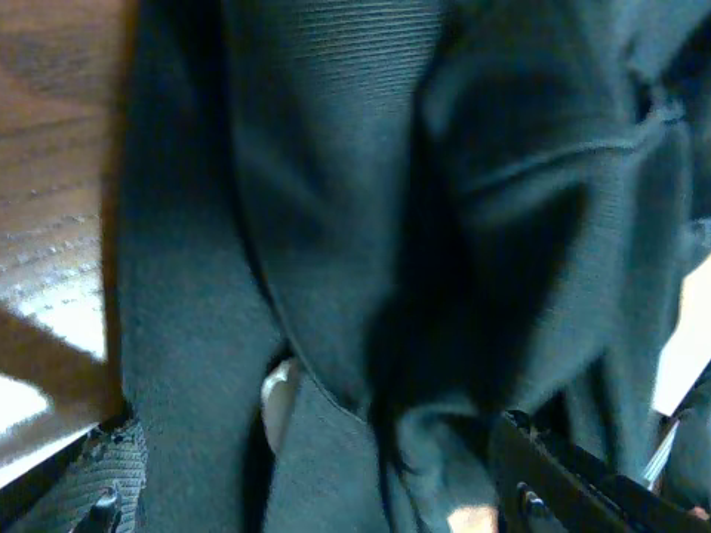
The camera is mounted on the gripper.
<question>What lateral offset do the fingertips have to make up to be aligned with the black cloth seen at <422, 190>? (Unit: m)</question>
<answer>right by 0.028 meters</answer>
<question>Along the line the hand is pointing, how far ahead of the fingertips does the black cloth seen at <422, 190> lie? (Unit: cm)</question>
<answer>~5.0 centimeters</answer>
